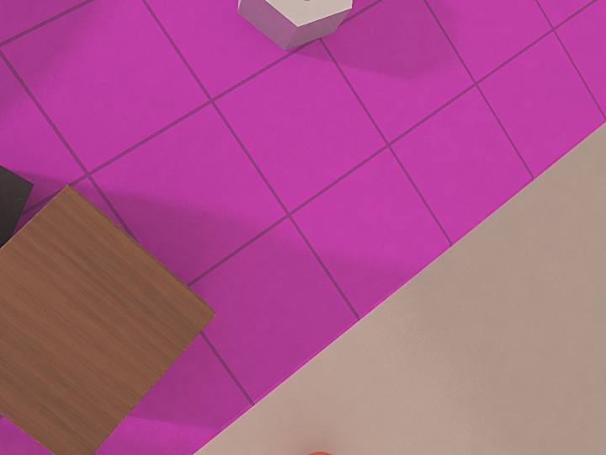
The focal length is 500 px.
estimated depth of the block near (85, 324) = 12.2 cm.
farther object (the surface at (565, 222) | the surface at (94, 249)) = The surface at (565, 222).
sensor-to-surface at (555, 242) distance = 106.5 cm.
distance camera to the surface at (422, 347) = 96.6 cm.
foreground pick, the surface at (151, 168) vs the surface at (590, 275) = The surface at (151, 168).
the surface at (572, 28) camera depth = 23.0 cm.
